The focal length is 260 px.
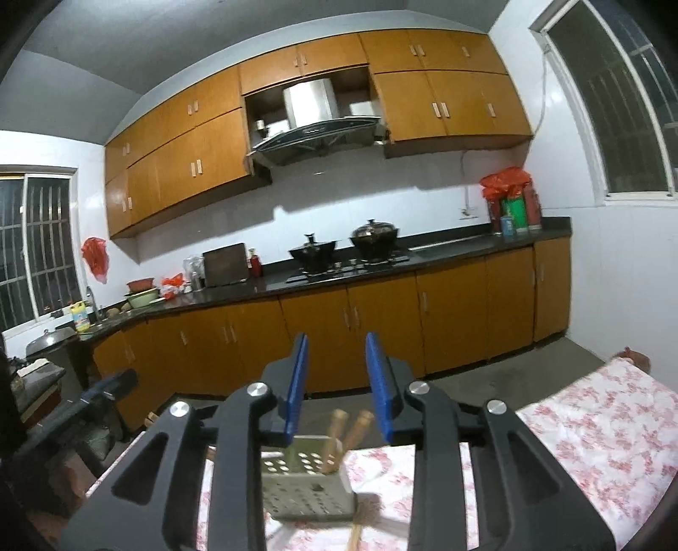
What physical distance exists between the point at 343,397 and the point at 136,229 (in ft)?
7.26

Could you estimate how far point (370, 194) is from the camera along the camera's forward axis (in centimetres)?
181.6

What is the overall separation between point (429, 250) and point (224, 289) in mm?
1423

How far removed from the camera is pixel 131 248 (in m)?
2.00

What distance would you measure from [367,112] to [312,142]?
0.60 metres

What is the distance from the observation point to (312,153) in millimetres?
1698

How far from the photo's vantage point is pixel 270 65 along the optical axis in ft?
4.41

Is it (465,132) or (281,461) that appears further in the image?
(465,132)

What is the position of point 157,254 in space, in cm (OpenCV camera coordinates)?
(-171.7, -20.6, 205.4)

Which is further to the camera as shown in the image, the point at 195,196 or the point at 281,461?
the point at 195,196

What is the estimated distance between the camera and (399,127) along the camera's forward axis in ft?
4.53

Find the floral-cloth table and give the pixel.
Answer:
(593, 424)

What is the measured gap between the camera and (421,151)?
1646 millimetres

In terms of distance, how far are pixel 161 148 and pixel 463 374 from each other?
269.2 centimetres

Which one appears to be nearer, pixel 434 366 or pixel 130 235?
pixel 434 366

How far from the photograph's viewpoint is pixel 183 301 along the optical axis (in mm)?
1603

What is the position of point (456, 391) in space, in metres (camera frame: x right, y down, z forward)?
(0.681, 0.658, 1.272)

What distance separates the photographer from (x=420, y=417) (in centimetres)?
7.3
